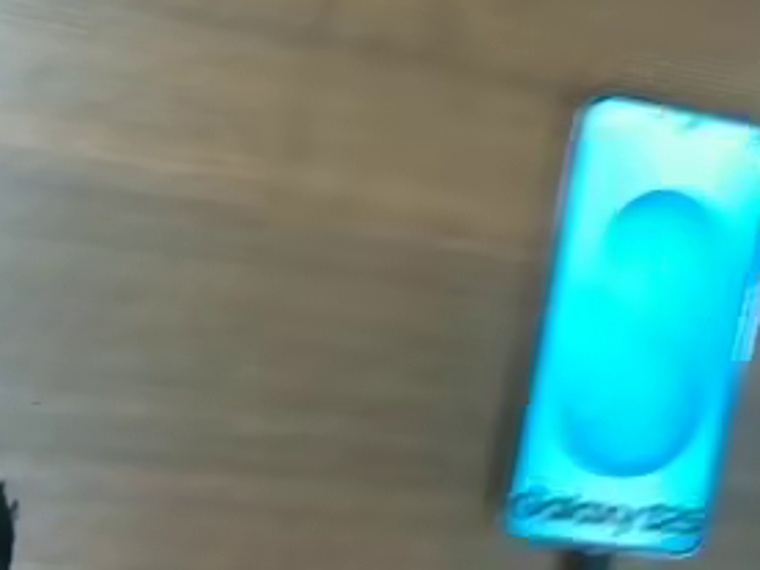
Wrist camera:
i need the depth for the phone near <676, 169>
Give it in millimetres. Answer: 284 mm
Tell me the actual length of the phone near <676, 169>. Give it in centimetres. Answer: 14.4 cm
